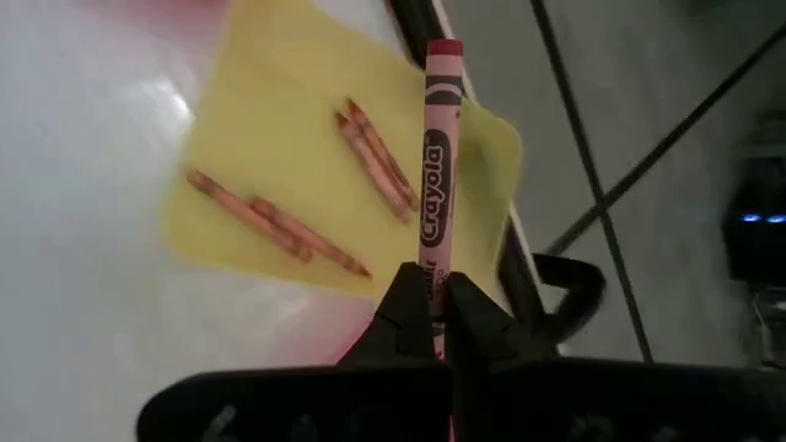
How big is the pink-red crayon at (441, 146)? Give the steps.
Physical span ≈ 6.3 cm
Opposite edges: (435, 318), (445, 40)
Span in the image = √((445 − 435)² + (318 − 40)²) = 278 px
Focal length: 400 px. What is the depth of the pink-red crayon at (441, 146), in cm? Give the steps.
Distance = focal length × physical span / span in the image = 400 × 6.3 / 278 = 9.1 cm
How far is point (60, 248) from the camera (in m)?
0.169
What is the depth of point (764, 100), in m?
2.473
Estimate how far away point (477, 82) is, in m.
1.300
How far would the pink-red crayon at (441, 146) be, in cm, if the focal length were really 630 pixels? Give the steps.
Distance = focal length × physical span / span in the image = 630 × 6.3 / 278 = 14.3 cm
